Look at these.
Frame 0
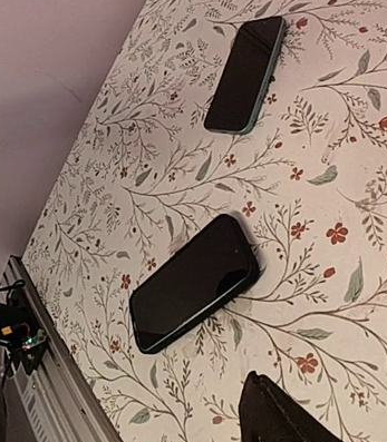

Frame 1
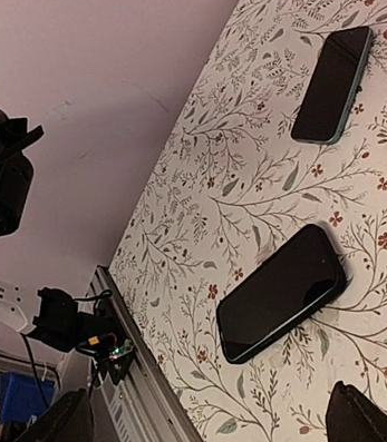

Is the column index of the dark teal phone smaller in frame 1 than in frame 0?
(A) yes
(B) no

(B)

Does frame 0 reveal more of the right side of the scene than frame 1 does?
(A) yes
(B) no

(A)

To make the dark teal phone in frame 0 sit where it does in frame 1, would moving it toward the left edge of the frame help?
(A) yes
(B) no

(B)

